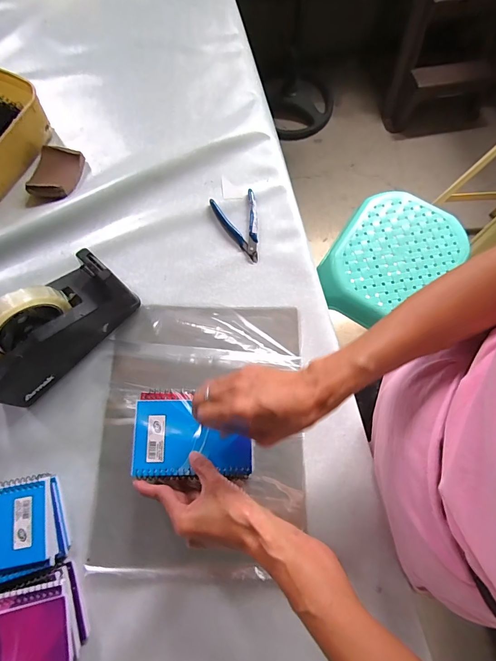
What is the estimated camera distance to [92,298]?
1.452 feet

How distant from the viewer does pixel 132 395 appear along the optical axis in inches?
19.07

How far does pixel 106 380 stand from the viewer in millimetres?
490

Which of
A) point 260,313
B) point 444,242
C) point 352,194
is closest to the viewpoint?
point 260,313

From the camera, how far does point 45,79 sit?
0.66 meters

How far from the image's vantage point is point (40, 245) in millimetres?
538

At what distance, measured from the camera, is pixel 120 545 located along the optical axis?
413mm

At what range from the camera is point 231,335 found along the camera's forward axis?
1.699ft

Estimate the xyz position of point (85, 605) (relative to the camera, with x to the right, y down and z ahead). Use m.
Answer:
(-0.182, 0.310, 0.402)

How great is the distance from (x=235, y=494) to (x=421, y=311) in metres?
0.24

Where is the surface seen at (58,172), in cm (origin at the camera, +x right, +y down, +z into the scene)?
(-30.0, -25.0, 56.5)

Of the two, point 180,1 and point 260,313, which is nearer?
point 260,313

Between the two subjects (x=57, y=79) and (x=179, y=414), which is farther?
(x=57, y=79)

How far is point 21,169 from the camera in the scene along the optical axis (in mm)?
587

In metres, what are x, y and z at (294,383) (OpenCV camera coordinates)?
(0.042, 0.048, 0.324)

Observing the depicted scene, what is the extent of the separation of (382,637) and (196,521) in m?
0.17

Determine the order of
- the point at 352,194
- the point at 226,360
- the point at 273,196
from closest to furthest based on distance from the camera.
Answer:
the point at 226,360, the point at 273,196, the point at 352,194

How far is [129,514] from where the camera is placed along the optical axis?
429 mm

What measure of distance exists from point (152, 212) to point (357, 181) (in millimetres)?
1295

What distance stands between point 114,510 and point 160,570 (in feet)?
0.28

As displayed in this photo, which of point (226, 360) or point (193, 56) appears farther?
point (193, 56)

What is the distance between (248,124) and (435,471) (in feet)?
1.96

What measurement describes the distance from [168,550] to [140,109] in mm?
693
